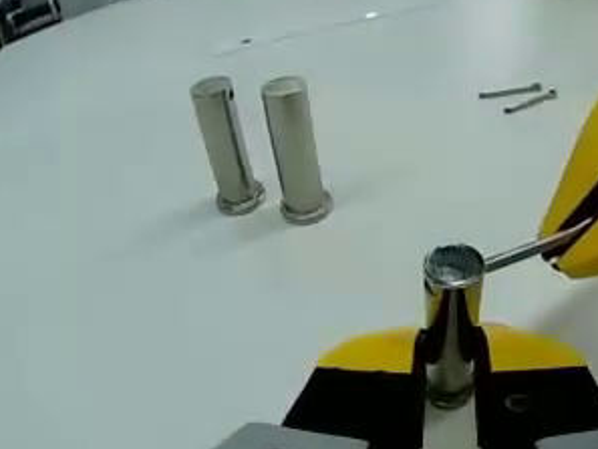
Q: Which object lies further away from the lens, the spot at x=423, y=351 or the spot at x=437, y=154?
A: The spot at x=437, y=154.
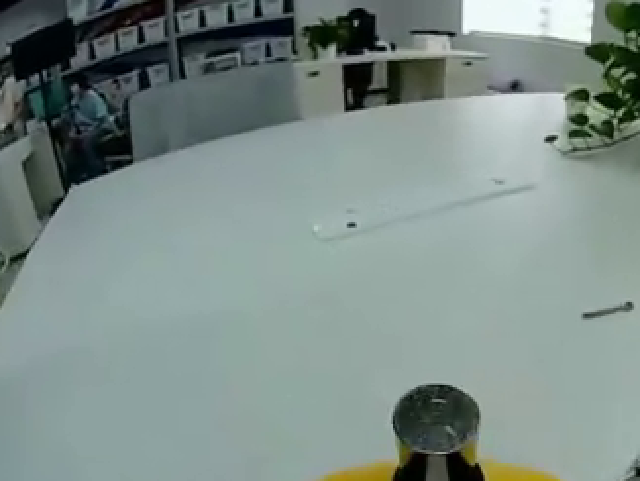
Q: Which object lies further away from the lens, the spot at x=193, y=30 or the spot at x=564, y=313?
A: The spot at x=193, y=30.
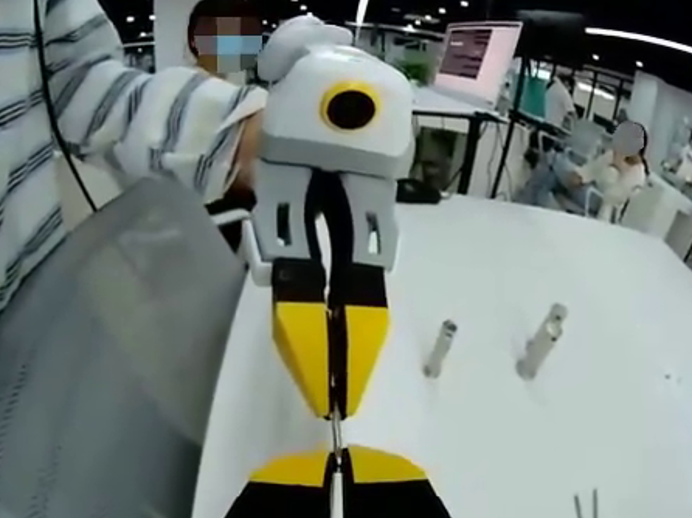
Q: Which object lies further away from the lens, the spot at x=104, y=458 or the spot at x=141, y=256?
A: The spot at x=141, y=256.
